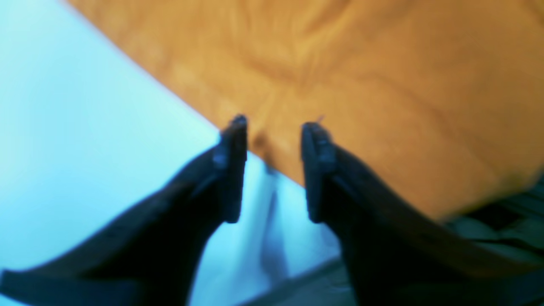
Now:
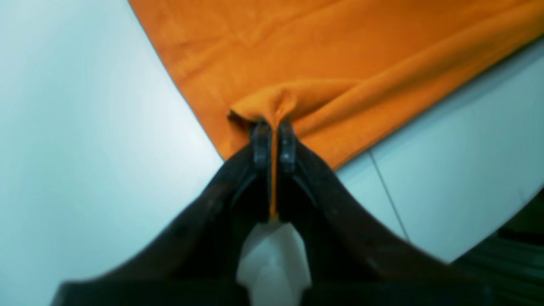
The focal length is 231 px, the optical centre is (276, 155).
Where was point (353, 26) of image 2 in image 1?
out of view
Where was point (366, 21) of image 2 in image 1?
out of view
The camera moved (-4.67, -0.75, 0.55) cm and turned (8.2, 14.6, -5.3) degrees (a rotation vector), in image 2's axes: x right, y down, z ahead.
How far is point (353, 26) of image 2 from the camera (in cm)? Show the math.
In image 1: out of view, so can't triangulate
Depth by eye ≈ 18.4 cm
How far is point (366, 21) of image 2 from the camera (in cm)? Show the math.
In image 1: out of view, so can't triangulate
Depth by eye ≈ 18.5 cm
